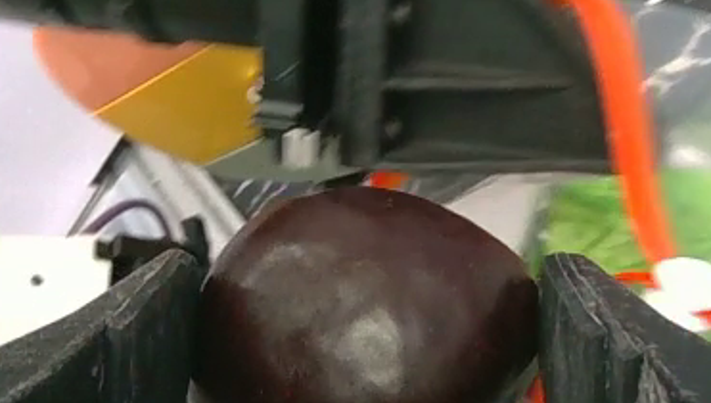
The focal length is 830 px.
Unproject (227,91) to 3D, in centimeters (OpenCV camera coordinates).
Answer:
(-7.0, -6.1, 46.2)

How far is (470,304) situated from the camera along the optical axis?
132 millimetres

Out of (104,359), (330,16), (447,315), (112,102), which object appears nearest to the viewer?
(104,359)

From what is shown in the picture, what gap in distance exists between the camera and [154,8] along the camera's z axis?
207 millimetres

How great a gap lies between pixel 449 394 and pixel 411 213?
31 mm

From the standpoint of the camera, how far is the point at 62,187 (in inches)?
31.61

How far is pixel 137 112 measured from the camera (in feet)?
1.598

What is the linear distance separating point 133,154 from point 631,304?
0.725 meters

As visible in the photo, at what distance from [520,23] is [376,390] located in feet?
0.357

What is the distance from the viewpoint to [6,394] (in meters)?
0.085

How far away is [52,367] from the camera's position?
0.304 feet

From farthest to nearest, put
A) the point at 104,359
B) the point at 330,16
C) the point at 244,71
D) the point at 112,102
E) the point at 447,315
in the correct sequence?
the point at 112,102, the point at 244,71, the point at 330,16, the point at 447,315, the point at 104,359

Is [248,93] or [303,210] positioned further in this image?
[248,93]

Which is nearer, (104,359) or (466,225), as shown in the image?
(104,359)

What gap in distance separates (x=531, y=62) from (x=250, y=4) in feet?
0.230

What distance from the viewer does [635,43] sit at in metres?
0.197

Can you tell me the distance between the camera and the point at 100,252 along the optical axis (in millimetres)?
474

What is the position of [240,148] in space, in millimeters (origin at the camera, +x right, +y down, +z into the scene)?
(-70, -33, 519)

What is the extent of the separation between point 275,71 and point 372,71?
23mm

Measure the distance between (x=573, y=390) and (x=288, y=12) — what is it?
104mm

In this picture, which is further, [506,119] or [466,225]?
[506,119]

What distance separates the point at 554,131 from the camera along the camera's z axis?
21.0 centimetres

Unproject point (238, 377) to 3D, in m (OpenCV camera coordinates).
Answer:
(-0.018, 0.028, 0.136)
